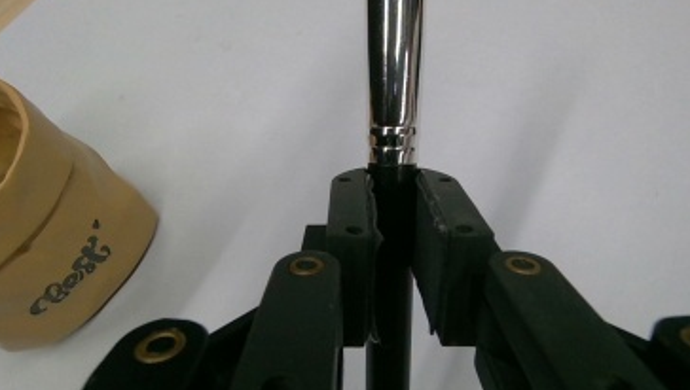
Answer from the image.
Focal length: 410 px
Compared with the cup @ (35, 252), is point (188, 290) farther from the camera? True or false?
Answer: True
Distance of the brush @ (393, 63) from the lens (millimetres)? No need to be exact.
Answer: ~82 millimeters
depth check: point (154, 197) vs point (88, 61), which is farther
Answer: Point (88, 61)
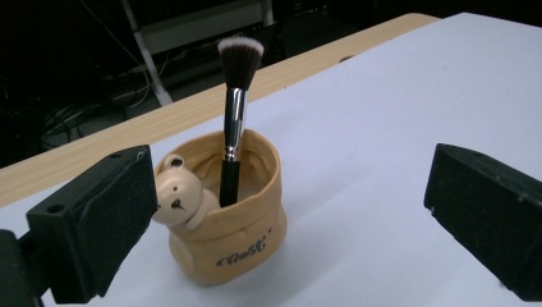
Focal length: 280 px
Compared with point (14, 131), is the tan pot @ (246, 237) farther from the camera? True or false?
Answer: False
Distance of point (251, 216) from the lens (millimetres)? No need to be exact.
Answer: ~155 millimeters
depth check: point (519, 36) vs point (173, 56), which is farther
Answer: Point (173, 56)
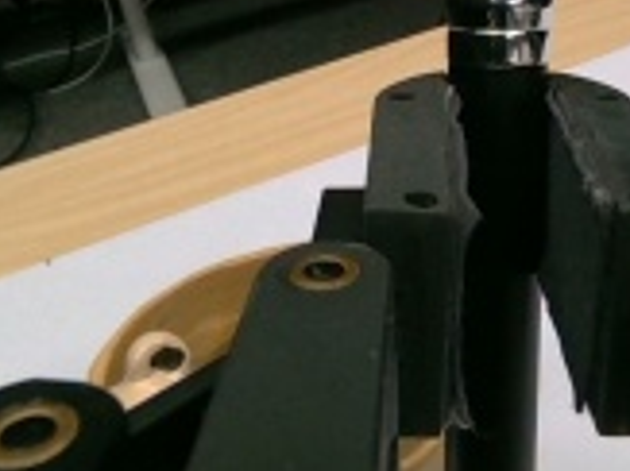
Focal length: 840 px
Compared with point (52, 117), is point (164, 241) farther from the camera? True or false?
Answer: False
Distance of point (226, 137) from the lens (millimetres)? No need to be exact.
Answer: ~382 millimeters
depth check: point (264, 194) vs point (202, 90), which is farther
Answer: Point (202, 90)
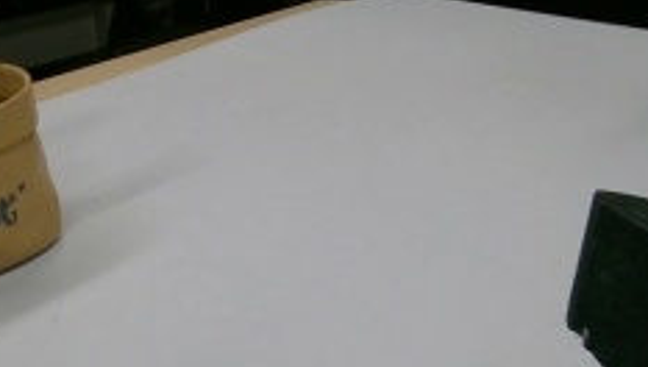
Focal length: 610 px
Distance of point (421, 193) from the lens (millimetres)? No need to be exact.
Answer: ~320 millimeters
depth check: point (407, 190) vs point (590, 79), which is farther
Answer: Point (590, 79)
